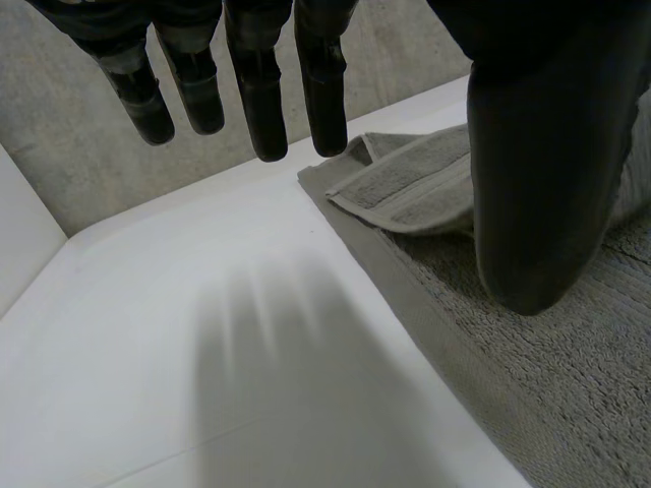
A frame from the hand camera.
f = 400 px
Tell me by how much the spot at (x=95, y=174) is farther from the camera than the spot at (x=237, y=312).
~34.9 centimetres
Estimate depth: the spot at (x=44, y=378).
~27.2 centimetres
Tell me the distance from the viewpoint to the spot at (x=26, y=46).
~53.2 centimetres
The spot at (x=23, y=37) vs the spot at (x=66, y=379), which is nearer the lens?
The spot at (x=66, y=379)
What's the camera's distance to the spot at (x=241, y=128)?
~64.2 centimetres
